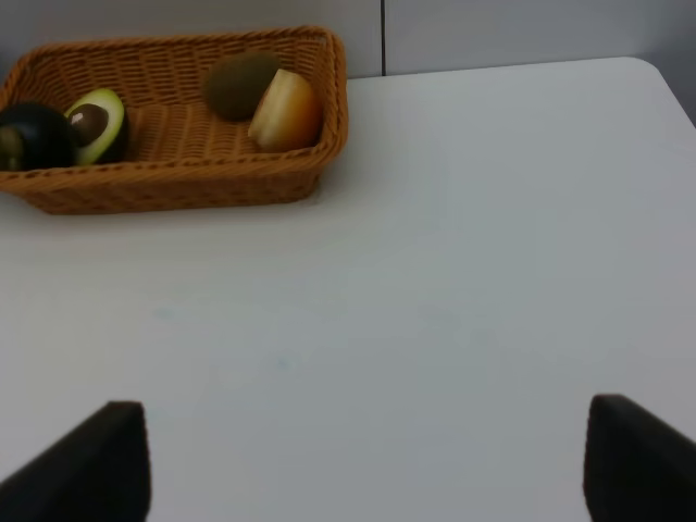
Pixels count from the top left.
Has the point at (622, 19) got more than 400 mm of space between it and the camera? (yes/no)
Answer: yes
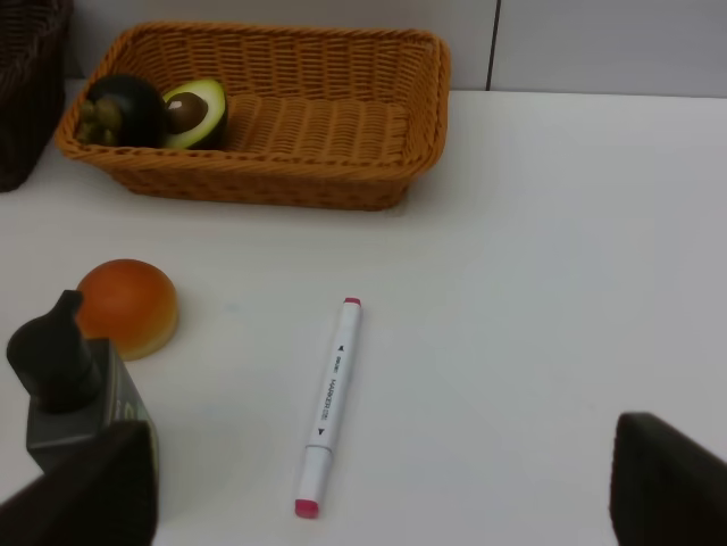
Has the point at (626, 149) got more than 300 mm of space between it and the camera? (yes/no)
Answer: yes
